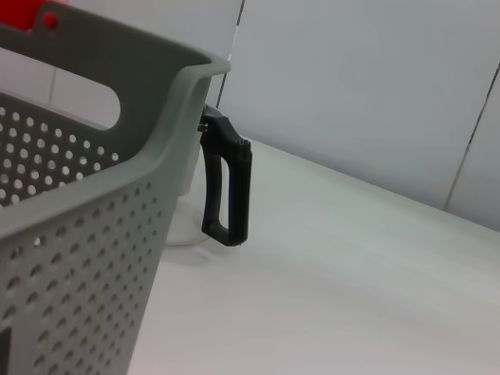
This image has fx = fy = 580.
The maximum extent of the black handle at (220,140) is roughly 11.1 cm.
Between the grey-green storage bin at (81,242) and the black handle at (220,140), the one lying at greater depth is the black handle.
